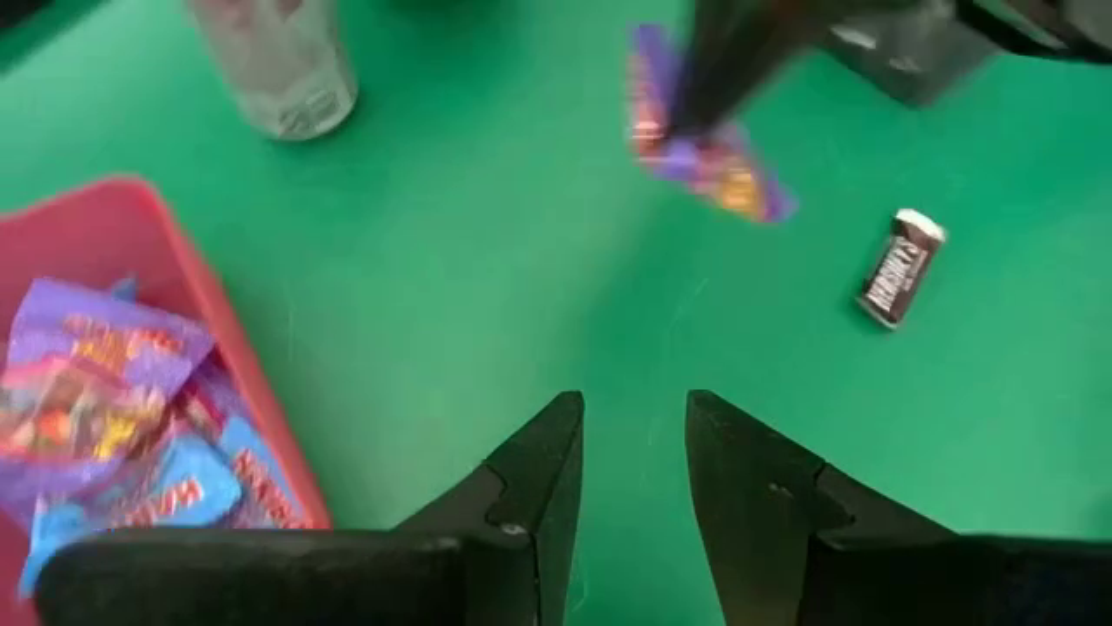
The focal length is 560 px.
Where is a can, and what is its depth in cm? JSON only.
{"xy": [275, 46], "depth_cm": 25.9}
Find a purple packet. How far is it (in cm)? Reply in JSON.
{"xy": [708, 162], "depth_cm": 19.9}
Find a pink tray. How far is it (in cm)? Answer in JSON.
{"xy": [98, 235], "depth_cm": 24.4}
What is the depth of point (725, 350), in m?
0.312
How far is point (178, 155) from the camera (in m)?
0.314
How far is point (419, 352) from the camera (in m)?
0.292
